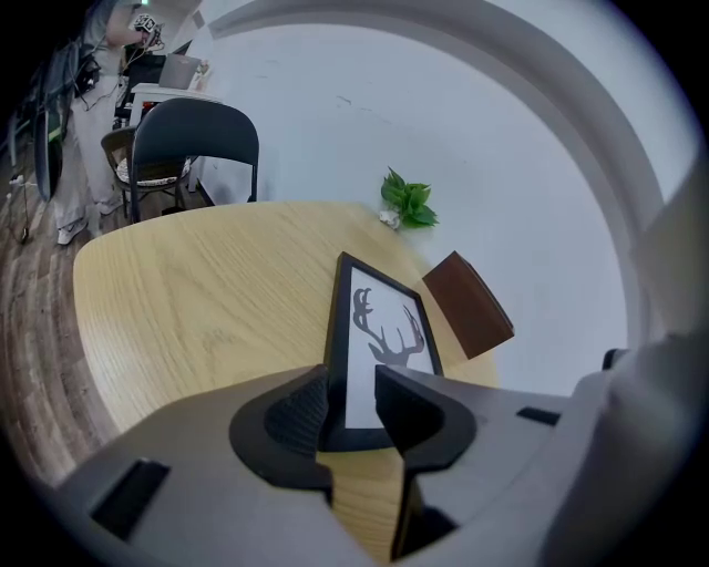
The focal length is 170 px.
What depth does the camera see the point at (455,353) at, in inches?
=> 10.3
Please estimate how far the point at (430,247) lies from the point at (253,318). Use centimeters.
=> 52.8
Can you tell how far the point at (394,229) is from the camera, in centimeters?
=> 51.9
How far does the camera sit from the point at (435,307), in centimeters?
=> 32.9
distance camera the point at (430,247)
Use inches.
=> 20.0
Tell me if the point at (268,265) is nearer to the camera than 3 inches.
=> No
